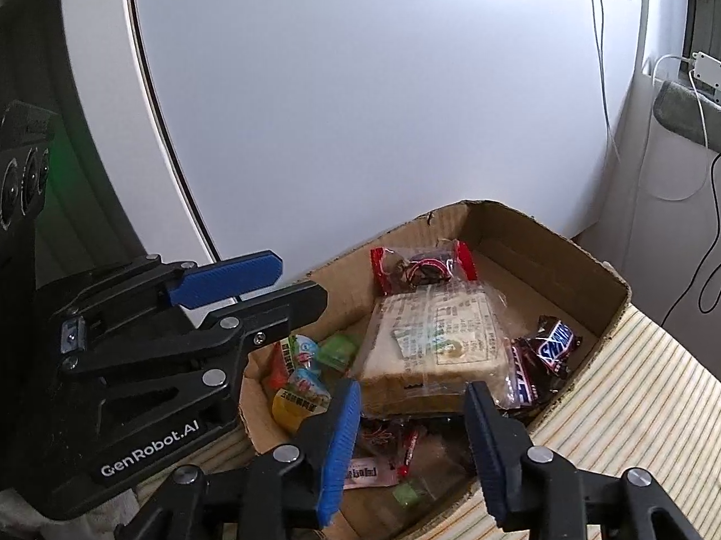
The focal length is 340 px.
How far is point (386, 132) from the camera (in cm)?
23.4
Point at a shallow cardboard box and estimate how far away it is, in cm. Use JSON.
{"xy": [544, 274], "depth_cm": 28.3}
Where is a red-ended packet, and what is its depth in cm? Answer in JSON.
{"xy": [399, 269], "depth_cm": 26.4}
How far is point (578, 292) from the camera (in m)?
0.257
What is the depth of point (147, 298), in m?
0.119
